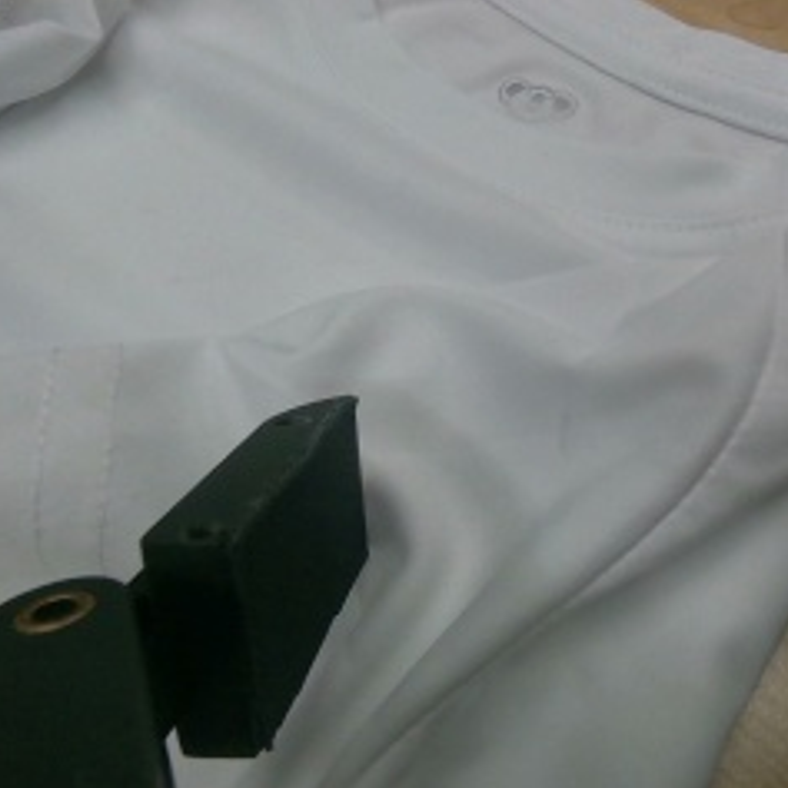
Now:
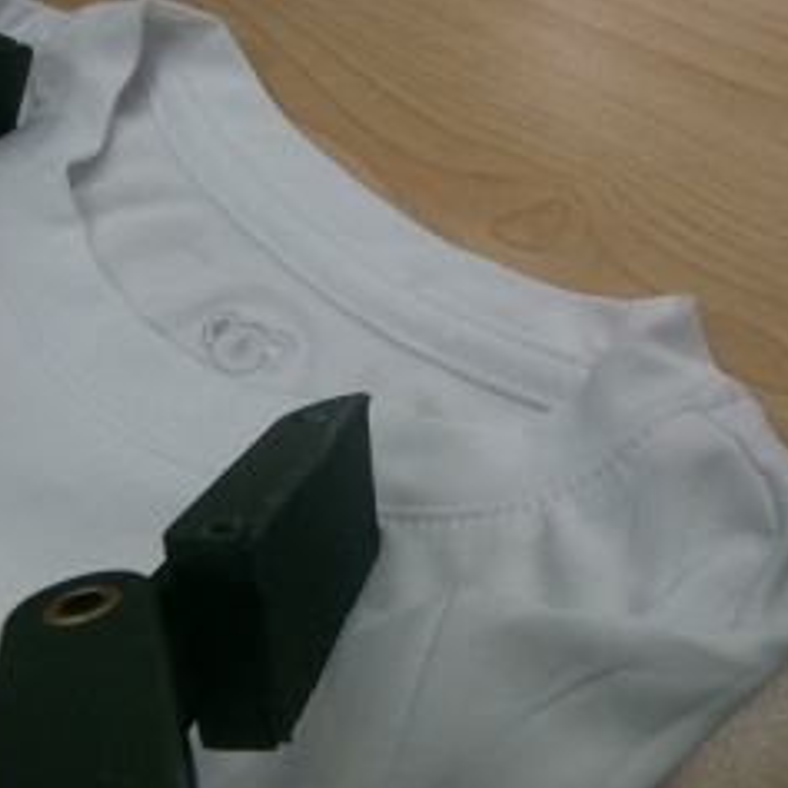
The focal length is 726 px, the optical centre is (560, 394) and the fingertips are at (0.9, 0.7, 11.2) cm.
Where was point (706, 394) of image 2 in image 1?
out of view
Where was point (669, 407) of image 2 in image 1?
out of view
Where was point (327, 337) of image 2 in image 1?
[604, 96]
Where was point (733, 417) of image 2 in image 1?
out of view
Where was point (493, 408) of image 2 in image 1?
[752, 143]
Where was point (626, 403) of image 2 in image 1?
out of view
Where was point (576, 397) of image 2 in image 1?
out of view
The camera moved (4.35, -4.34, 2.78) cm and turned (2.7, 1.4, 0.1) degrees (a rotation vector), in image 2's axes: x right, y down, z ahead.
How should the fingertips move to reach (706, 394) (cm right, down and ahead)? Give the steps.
Match in image 1: out of view, so can't triangulate
Estimated depth ≈ 9.7 cm
Right of the camera = (x - centre x) × depth / focal length = (706 - 560) × 9.7 / 726 = 2.0 cm
Down from the camera = (y - centre y) × depth / focal length = (394 - 394) × 9.7 / 726 = 0.0 cm
Offset = (right, down, depth) - fingertips = (2.0, 0.0, 9.7) - (0.9, 0.7, 11.2) = (1.1, -0.7, -1.5) cm
Is that point where the fingertips would close? maybe
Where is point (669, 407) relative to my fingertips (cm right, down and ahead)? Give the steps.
Match in image 1: out of view, so can't triangulate
Estimated depth ≈ 9.8 cm
Right of the camera = (x - centre x) × depth / focal length = (669 - 560) × 9.8 / 726 = 1.5 cm
Down from the camera = (y - centre y) × depth / focal length = (407 - 394) × 9.8 / 726 = 0.2 cm
Offset = (right, down, depth) - fingertips = (1.5, 0.2, 9.8) - (0.9, 0.7, 11.2) = (0.6, -0.5, -1.4) cm
Is that point where the fingertips would close? yes
